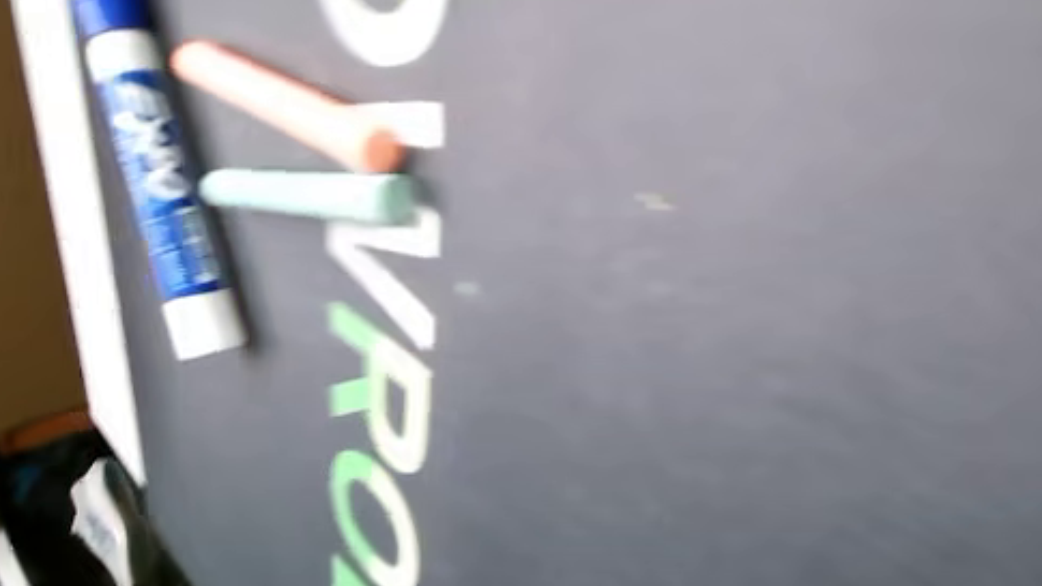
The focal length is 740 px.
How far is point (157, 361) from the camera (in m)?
0.30
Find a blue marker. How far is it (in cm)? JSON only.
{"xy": [205, 325], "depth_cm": 21.2}
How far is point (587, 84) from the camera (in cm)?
10.6
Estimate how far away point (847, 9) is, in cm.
7.8
